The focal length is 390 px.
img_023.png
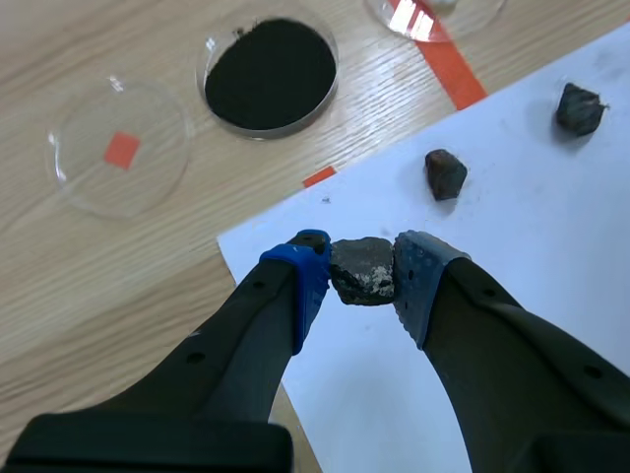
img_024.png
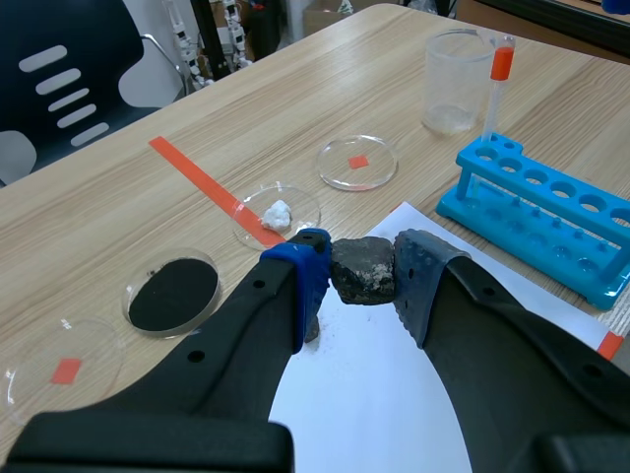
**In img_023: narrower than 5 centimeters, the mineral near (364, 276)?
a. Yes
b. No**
a

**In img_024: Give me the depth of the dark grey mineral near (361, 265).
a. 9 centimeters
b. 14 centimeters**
b

